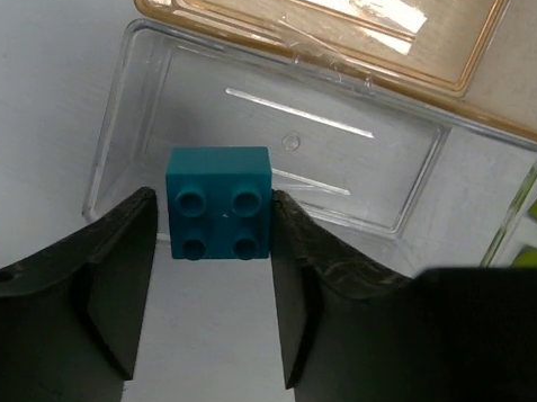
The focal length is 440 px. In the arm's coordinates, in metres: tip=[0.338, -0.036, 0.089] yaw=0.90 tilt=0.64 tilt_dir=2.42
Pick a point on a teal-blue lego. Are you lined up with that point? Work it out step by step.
Teal-blue lego: pixel (217, 185)
Where the gripper would land if it went straight down: (212, 199)
Gap right in the picture ≈ 0.002 m
Gap up in the picture ≈ 0.009 m
Picture right, in the arm's axes = (cos(yaw), sin(yaw)) = (cos(0.90), sin(0.90)) = (0.622, 0.783)
Picture up, in the arm's axes = (-sin(yaw), cos(yaw)) = (-0.783, 0.622)
Move = gap right · picture right + gap up · picture up = 0.002 · (0.622, 0.783) + 0.009 · (-0.783, 0.622) = (-0.006, 0.007) m
Target = tip + move = (0.338, -0.036) + (-0.006, 0.007) = (0.332, -0.029) m
Distance to move = √((-0.006)² + 0.007²) = 0.009 m
Lined up (within 0.02 m)? 0.009 < 0.02, so yes
